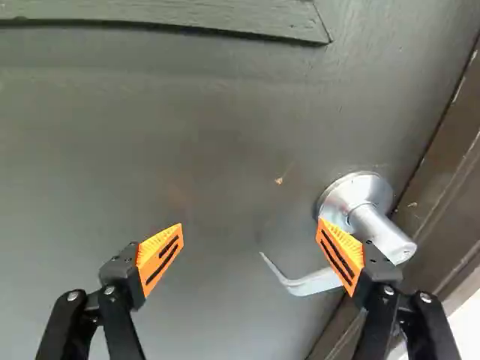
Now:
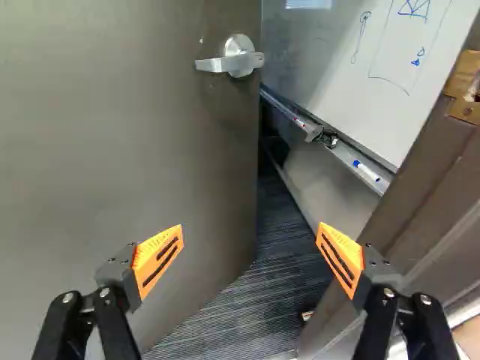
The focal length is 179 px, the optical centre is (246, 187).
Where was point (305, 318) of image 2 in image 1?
out of view
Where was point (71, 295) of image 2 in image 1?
on the gripper
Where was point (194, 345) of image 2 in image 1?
out of view
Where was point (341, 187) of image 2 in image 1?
hidden
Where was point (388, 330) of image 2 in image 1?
on the gripper
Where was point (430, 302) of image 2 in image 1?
on the gripper
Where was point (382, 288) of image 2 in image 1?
on the gripper
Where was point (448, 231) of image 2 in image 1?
hidden
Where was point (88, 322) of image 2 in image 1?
on the gripper
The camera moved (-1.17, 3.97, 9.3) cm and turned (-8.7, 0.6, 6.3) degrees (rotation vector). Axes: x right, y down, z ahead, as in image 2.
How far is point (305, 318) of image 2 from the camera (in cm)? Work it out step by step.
Same point in image 1: out of view, so can't triangulate
Estimated depth: about 78.8 cm
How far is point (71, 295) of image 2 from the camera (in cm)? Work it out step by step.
Same point in image 1: it moves with the camera, so can't triangulate
Estimated depth: about 9.9 cm
